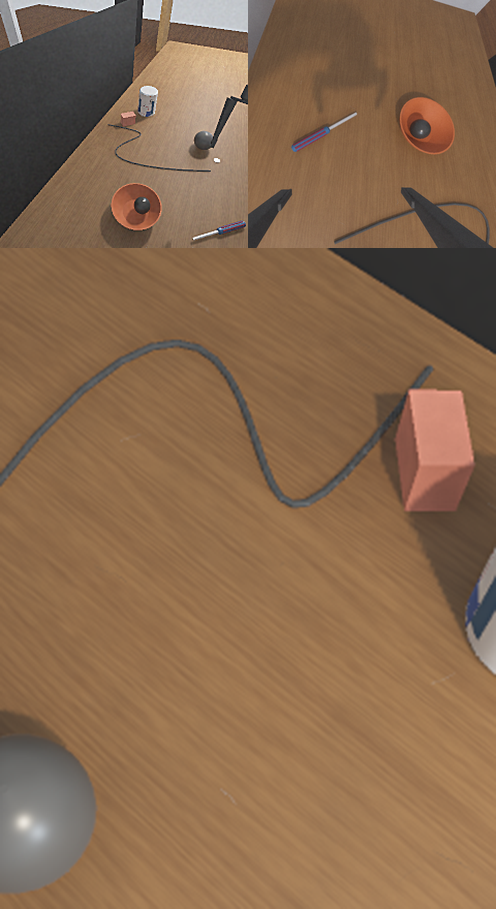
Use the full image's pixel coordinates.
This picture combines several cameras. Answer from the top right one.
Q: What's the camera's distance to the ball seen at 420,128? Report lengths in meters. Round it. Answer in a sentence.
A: The ball seen at 420,128 sits 0.34m from the camera.
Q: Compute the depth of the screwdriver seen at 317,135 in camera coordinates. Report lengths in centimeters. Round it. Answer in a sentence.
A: The camera is separated from the screwdriver seen at 317,135 by 30cm.
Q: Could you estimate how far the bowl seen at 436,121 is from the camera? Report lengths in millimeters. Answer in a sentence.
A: Relative to the camera, the bowl seen at 436,121 sits at a depth of 404mm.
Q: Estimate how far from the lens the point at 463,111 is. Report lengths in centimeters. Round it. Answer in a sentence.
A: Relative to the camera, the point at 463,111 sits at a depth of 46cm.
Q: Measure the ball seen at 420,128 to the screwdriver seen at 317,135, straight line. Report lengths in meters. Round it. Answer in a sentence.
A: A string stretched from the ball seen at 420,128 to the screwdriver seen at 317,135 would measure 0.21m.
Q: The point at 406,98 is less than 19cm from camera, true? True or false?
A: false
